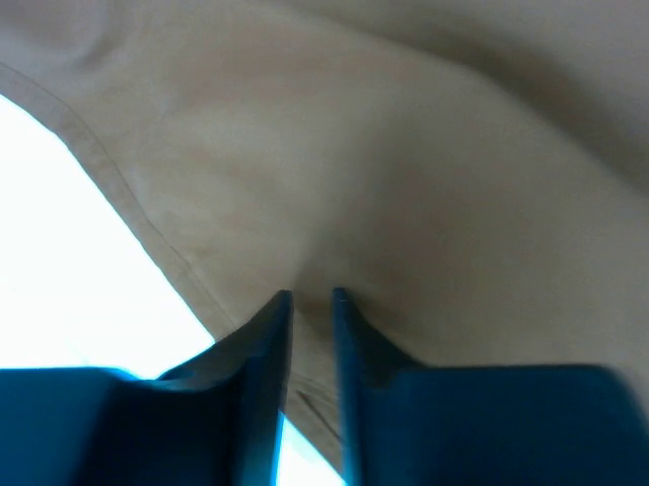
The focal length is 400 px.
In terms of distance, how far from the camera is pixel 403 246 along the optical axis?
140mm

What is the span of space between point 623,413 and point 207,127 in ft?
0.54

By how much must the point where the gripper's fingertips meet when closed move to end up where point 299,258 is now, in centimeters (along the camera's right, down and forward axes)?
(-0.5, -1.4, 0.9)

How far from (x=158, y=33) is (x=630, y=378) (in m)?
0.21

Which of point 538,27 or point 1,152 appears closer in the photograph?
point 538,27

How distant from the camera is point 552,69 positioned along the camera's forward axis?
4.31 inches

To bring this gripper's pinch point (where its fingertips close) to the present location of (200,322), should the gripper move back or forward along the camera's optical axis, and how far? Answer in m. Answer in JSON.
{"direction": "forward", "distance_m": 0.038}

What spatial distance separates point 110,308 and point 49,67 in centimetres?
12.6

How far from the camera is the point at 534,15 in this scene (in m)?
0.11

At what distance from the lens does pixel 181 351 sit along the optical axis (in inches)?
7.76

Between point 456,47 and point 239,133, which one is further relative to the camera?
point 239,133

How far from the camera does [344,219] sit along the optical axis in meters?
0.15

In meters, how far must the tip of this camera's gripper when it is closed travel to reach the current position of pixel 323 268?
0.01

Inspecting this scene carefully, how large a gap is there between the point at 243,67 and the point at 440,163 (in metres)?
0.09

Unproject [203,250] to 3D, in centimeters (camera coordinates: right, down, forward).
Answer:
(-5.6, 0.2, 18.4)

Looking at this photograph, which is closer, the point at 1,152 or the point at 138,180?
the point at 138,180

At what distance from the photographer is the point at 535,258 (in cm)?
12.3

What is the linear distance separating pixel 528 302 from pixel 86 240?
8.32 inches

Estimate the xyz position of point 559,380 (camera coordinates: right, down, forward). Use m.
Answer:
(0.019, 0.011, 0.033)

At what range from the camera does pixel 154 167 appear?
0.18 m

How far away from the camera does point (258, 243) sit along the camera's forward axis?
166 mm

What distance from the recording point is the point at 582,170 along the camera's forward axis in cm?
11.3

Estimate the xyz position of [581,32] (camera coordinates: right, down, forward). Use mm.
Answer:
(66, -55, 102)

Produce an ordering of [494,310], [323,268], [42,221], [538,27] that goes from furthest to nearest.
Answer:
1. [42,221]
2. [323,268]
3. [494,310]
4. [538,27]

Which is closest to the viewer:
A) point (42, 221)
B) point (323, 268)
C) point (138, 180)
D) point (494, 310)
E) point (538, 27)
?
point (538, 27)

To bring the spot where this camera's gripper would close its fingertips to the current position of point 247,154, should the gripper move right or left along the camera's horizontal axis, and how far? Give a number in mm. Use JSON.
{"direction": "left", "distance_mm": 26}

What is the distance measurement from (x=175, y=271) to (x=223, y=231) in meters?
0.04
